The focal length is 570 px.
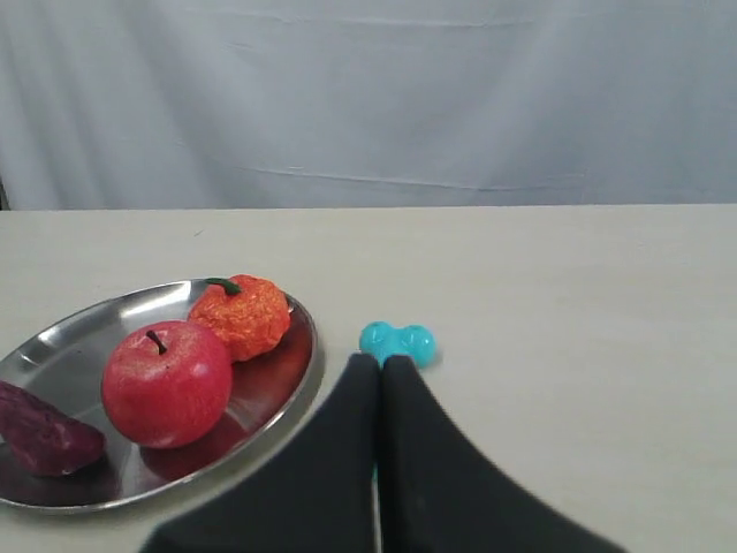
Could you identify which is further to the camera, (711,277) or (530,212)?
(530,212)

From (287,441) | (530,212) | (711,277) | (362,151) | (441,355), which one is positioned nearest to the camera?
(287,441)

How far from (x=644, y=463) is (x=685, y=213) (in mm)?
367

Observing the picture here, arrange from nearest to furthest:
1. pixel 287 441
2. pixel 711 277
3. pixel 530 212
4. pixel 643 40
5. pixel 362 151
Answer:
pixel 287 441
pixel 711 277
pixel 530 212
pixel 643 40
pixel 362 151

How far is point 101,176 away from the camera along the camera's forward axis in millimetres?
1140

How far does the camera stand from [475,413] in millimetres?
388

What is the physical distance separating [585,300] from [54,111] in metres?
1.023

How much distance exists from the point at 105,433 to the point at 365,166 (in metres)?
0.741

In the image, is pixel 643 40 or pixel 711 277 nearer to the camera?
pixel 711 277

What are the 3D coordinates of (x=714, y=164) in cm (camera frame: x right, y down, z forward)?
(57.4, -14.9, 94.8)

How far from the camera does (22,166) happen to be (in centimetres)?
114.8

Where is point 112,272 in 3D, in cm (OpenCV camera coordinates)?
(-28.4, 2.0, 63.6)

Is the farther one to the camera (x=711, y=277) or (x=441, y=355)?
(x=711, y=277)

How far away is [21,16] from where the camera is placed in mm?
1000

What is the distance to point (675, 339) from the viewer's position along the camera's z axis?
0.436 metres

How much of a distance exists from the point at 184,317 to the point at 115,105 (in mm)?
705

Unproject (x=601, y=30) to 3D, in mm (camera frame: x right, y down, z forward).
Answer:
(362, -346, 885)

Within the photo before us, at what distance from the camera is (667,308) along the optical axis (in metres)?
0.472

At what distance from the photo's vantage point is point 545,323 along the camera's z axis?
0.470 metres

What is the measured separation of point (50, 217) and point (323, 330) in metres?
0.536

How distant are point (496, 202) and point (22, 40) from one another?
90.2 cm

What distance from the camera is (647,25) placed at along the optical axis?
0.868m

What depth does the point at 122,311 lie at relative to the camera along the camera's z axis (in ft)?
1.735
